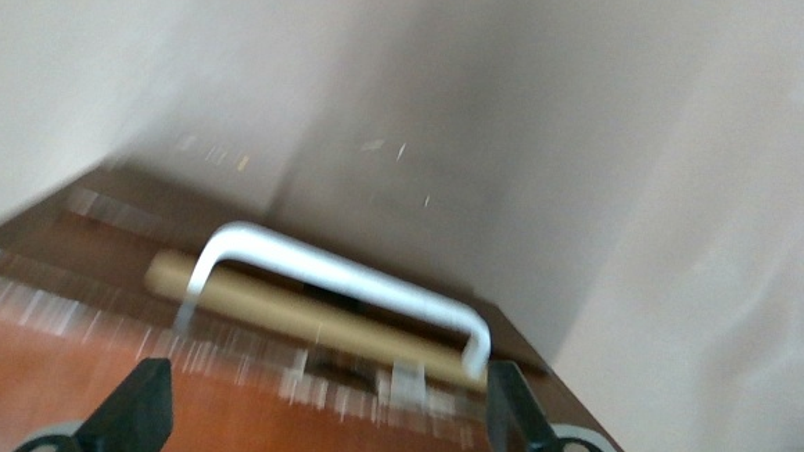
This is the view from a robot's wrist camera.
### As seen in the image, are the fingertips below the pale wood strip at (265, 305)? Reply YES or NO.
YES.

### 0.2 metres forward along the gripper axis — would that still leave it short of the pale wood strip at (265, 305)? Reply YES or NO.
NO

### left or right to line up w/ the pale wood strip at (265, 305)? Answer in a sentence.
The lateral correction needed for the pale wood strip at (265, 305) is to the left.

